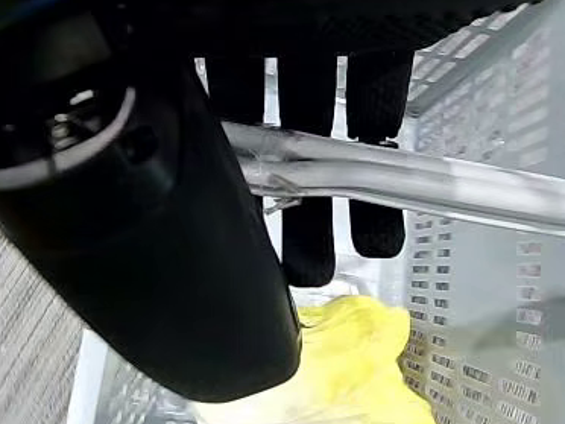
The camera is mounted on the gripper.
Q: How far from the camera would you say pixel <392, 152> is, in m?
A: 0.103 m.
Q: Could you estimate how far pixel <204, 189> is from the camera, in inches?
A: 2.6 in.
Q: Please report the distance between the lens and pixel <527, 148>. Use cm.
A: 33.1 cm.
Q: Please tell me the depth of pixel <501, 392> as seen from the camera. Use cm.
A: 32.1 cm.
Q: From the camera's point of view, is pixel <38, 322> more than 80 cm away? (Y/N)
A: N.
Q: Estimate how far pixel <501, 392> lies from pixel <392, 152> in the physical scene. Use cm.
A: 28.5 cm.
